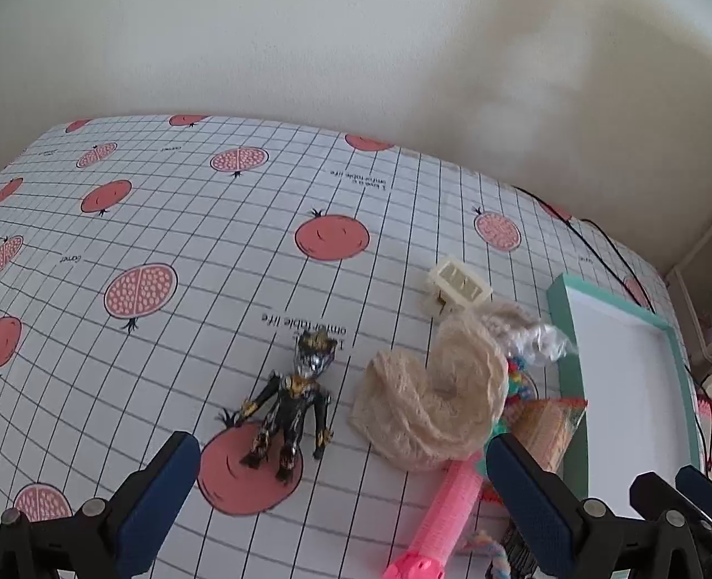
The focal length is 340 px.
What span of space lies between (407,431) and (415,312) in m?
0.114

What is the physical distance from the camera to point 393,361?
0.202 metres

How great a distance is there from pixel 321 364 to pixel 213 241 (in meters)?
0.168

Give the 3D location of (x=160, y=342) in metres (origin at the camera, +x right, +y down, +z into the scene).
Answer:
(-0.149, 0.036, 0.228)

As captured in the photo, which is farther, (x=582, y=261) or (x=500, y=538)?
(x=582, y=261)

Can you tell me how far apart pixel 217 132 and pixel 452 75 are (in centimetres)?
34.4

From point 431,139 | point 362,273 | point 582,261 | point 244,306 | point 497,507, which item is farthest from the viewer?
point 431,139

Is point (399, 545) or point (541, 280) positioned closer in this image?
point (399, 545)

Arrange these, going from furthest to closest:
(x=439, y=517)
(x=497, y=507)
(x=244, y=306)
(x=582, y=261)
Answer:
1. (x=582, y=261)
2. (x=244, y=306)
3. (x=497, y=507)
4. (x=439, y=517)

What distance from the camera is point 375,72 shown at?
436 mm

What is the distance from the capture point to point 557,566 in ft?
0.162

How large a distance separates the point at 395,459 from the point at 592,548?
6.40 inches

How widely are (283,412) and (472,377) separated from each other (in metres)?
0.112

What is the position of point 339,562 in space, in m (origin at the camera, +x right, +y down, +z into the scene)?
(-0.008, 0.163, 0.157)

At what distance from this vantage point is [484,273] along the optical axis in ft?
1.067

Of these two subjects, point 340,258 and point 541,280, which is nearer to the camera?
point 340,258

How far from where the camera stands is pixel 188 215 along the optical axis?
31.4cm

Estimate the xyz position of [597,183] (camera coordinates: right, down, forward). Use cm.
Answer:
(40.5, -19.5, 45.2)

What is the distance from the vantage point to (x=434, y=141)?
500mm

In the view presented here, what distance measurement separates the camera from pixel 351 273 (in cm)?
29.5

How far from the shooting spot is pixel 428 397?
19.3 centimetres

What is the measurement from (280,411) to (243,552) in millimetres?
95

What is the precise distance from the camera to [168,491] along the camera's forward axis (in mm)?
74
